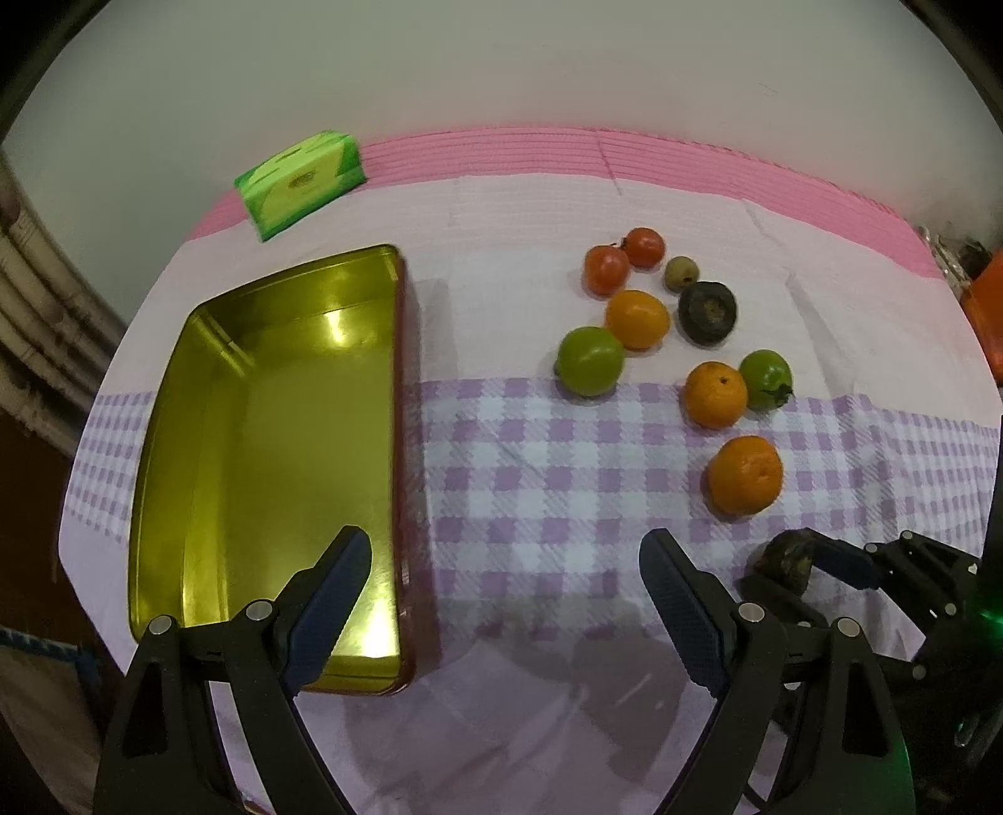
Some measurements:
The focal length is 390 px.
Query: the green tissue box at (304,177) or the gold tray at (273,442) nearer to camera
Result: The gold tray
Query: Does the green tomato at (590,355) measure less than 1.8 in from side to side? Write 1 for yes and 0 for no.
Result: 1
